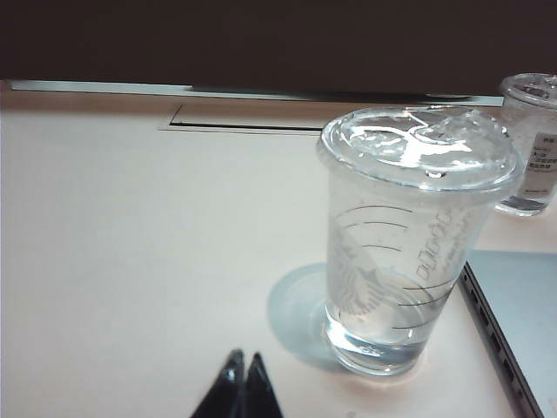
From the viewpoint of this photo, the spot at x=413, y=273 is 19.7 centimetres away.
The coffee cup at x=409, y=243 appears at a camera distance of 18.6 centimetres.
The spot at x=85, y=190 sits 42.5 centimetres from the camera.
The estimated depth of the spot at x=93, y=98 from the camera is 66.7 centimetres.
